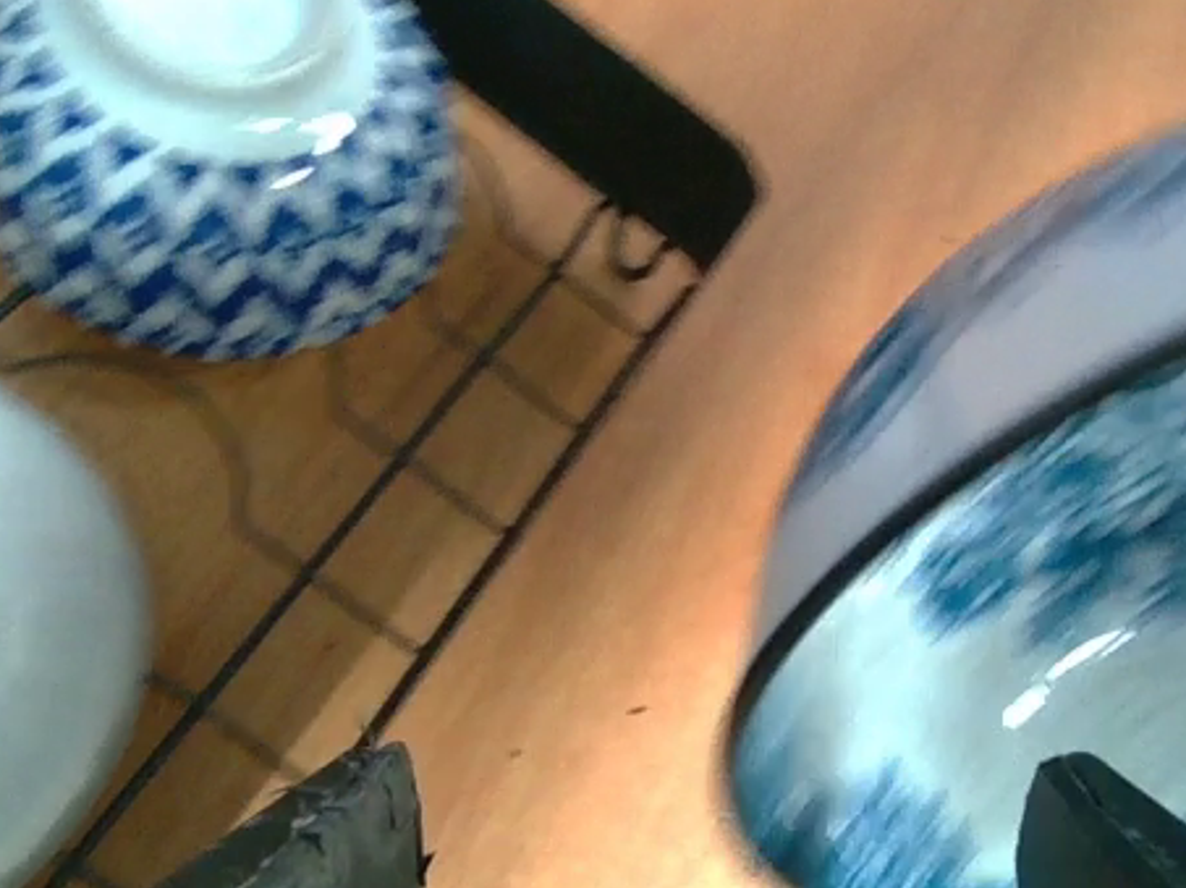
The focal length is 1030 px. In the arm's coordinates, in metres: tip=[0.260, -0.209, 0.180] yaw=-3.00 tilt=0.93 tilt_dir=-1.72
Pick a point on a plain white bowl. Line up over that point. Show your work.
Plain white bowl: pixel (14, 569)
Spot straight below the gripper: (460, 861)
Error right in the image ≈ -0.088 m
Error up in the image ≈ 0.041 m
Image right, in the arm's axes = (cos(yaw), sin(yaw)) = (cos(-3.00), sin(-3.00)) = (-0.990, -0.141)
Image up, in the arm's axes = (-sin(yaw), cos(yaw)) = (0.141, -0.990)
Move = error right × image right + error up × image up = -0.088 × (-0.990, -0.141) + 0.041 × (0.141, -0.990) = (0.093, -0.028) m
Target = tip + move = (0.260, -0.209) + (0.093, -0.028) = (0.353, -0.237) m
Length of the move = √(0.093² + (-0.028)²) = 0.097 m
Lined up before the move (within 0.02 m)? 0.097 ≥ 0.02, so no
